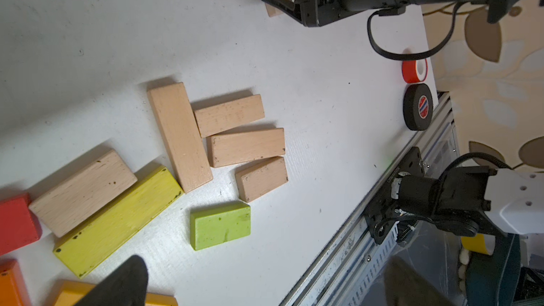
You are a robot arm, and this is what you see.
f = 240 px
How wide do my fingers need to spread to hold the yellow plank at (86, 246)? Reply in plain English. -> The yellow plank at (86, 246) is approximately 3.0 cm in width.
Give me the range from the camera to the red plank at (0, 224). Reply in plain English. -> The scene depth at the red plank at (0, 224) is 14.8 cm.
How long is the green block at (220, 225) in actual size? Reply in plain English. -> Along its longest axis, the green block at (220, 225) measures 6.0 cm.
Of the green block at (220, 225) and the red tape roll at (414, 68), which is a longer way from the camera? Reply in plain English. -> For the green block at (220, 225) versus the red tape roll at (414, 68), the deeper object is the red tape roll.
